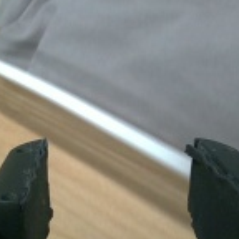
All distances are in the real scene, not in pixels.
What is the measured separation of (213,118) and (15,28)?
15.1 centimetres

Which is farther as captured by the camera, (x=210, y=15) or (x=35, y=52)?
(x=35, y=52)

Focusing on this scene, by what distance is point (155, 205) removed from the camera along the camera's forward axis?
0.199 meters

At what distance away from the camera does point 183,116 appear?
188 mm

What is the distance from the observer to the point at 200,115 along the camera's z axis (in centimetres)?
18.5

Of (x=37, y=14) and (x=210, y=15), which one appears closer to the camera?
(x=210, y=15)

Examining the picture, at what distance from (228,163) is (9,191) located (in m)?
0.050

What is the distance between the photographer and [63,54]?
22.5 cm

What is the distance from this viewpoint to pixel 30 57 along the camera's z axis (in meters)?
0.243

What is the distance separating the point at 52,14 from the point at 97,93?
2.81 inches

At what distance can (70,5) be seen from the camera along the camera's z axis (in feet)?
0.777

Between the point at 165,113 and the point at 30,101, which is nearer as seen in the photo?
the point at 165,113

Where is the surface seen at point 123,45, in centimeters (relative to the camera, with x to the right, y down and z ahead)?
(0.2, -4.2, 21.3)

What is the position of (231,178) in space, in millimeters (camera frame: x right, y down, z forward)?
(24, 13, 79)

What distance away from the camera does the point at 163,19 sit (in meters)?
0.212

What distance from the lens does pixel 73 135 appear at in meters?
0.239

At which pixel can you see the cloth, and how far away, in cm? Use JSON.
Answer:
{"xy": [203, 28], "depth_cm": 20.1}

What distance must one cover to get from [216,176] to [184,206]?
0.115 meters
